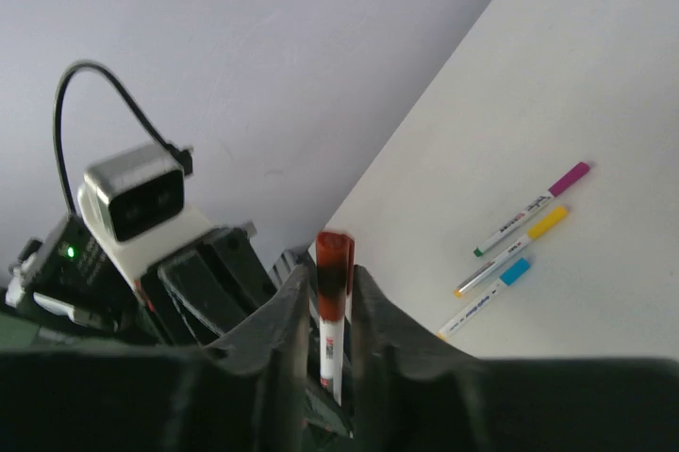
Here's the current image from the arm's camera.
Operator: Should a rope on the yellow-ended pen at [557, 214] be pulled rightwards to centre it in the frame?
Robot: No.
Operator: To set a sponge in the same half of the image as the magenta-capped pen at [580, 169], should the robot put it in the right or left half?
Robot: Right.
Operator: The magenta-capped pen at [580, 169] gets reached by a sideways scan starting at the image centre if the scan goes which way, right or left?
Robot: Right.
